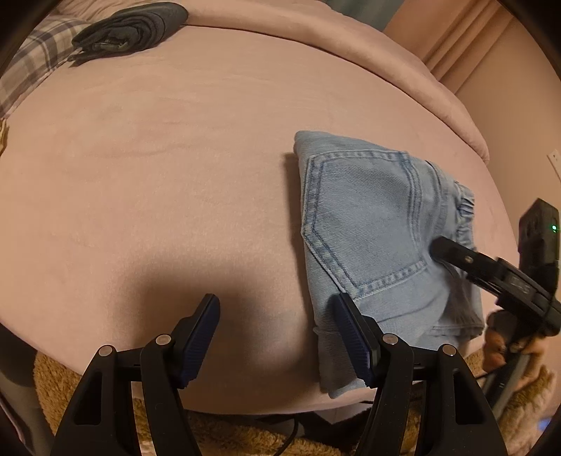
For the pink bed at <175, 158> versus the surface at <110, 233>, the deeper object is the pink bed at <175, 158>.
The vector from the surface at <237, 359> to the pink bed at <175, 158> has a length of 16.3 cm.
Relative to the camera, the surface at <275, 257> sits at a depth of 15.5 cm.
The surface at <225, 377> appears at a camera distance of 11.3 cm.
Ranking the surface at <237, 359> and the surface at <179, 98> by depth, the farther comes out as the surface at <179, 98>.
Comparing the surface at <308, 361> and the surface at <288, 177>, the smaller distance from the camera belongs to the surface at <308, 361>.
Straight-line distance, the surface at <308, 361> to the surface at <288, 177>: 15.0 cm.
